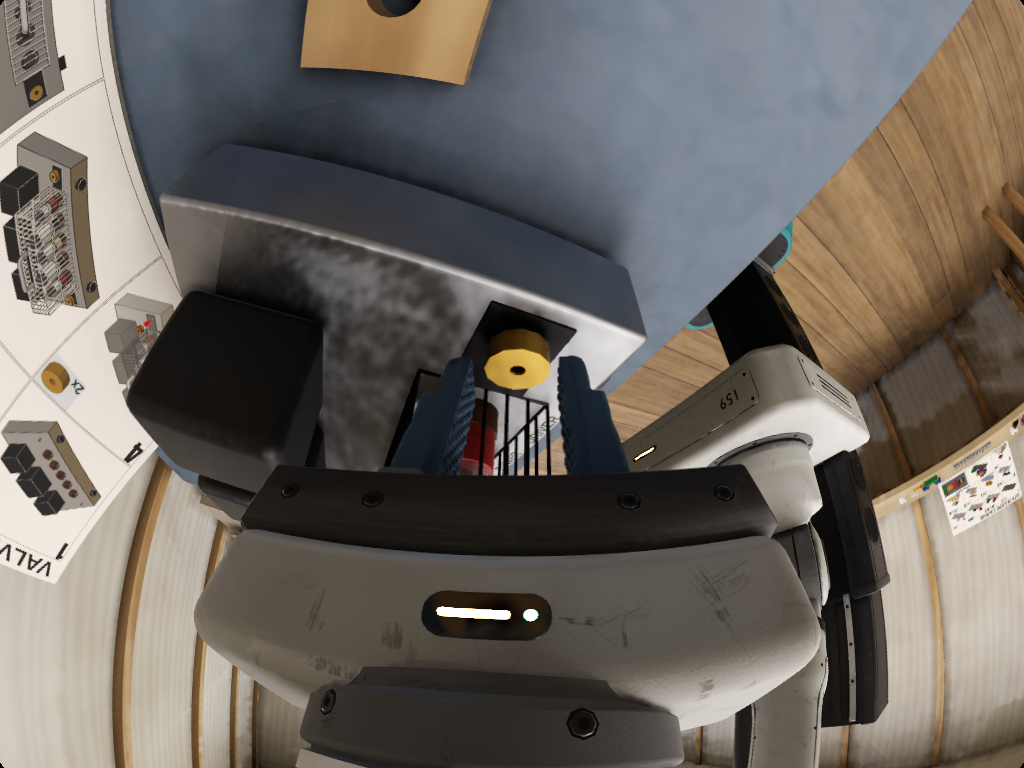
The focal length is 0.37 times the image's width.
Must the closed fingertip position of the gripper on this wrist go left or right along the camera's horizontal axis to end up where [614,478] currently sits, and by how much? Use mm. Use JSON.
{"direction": "right", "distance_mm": 19}

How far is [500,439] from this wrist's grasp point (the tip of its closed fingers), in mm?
96

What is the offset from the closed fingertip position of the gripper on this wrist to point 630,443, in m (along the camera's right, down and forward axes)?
(0.176, 0.092, 0.387)

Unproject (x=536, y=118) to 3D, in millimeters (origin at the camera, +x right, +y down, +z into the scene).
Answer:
(11, -119, 143)

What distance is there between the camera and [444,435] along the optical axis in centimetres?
11.2

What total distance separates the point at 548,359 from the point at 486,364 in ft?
0.084

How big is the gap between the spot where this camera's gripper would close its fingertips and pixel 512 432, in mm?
85

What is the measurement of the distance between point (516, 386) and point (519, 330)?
0.090ft

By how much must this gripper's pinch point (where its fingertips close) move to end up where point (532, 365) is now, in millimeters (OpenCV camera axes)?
(7, -5, -6)

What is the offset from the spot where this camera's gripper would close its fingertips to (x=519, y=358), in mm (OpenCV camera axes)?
(1, -7, -9)

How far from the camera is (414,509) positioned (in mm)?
69

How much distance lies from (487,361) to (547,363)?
0.025 m

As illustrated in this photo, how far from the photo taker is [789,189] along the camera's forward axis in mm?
154

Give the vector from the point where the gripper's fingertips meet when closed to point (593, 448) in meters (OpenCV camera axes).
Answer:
(0.021, 0.021, -0.061)

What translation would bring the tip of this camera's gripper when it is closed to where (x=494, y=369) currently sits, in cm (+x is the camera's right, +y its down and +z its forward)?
(-0.9, -0.3, -0.3)

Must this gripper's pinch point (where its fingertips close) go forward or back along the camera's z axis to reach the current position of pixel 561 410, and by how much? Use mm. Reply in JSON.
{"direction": "back", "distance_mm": 24}

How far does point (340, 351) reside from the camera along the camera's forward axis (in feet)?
0.588

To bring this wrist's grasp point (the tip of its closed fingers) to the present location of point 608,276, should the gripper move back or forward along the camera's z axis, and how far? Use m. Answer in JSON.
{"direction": "forward", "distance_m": 0.019}

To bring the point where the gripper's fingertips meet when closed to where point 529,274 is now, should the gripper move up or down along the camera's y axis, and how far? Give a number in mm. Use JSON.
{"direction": "up", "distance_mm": 43}

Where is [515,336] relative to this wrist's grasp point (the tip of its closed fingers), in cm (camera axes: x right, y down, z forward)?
(0.0, -1.6, -1.0)
